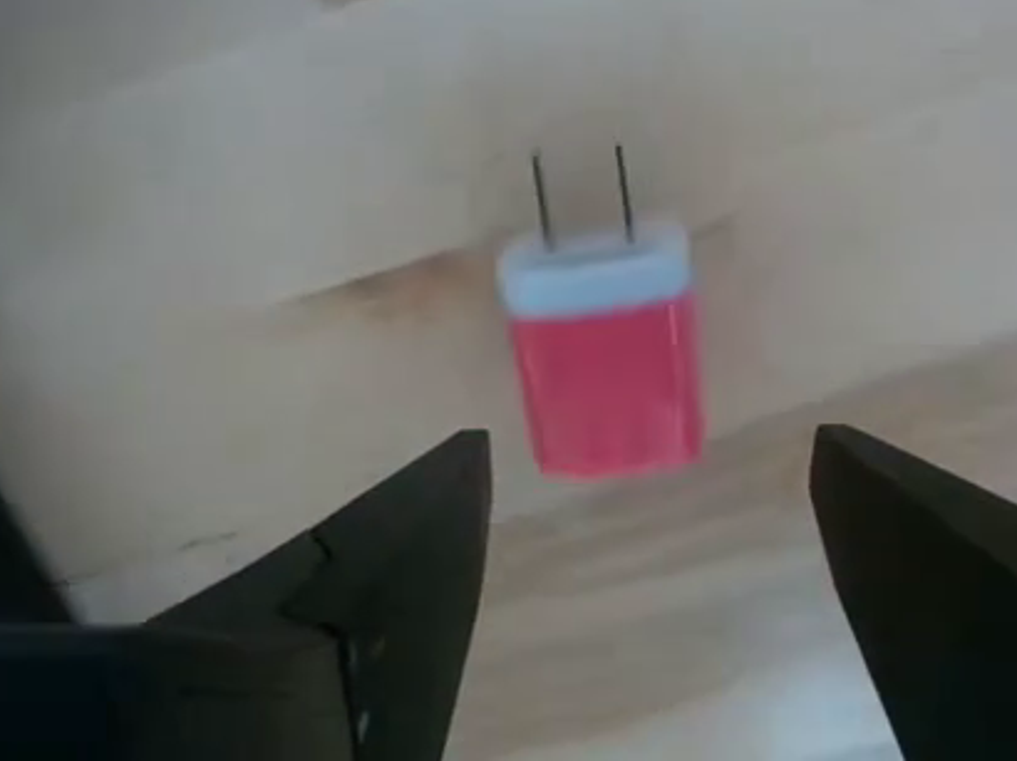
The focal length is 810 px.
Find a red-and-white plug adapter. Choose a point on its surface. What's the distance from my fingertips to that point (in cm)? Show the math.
Where the fingertips would meet: at (663, 462), depth: about 11.0 cm
Red-and-white plug adapter: at (603, 345), depth: about 12.2 cm
Ahead = object depth - fingertip depth = 12.2 - 11.0 = 1.2 cm
Right of the fingertips: about -0.8 cm
Down from the fingertips: about -1.5 cm
Distance = sqrt(ahead^2 + right^2 + down^2) = sqrt(1.2^2 + (-0.8)^2 + (-1.5)^2) = 2.1 cm
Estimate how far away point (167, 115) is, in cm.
13.6
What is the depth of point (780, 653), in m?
0.18
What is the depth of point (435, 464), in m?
0.09
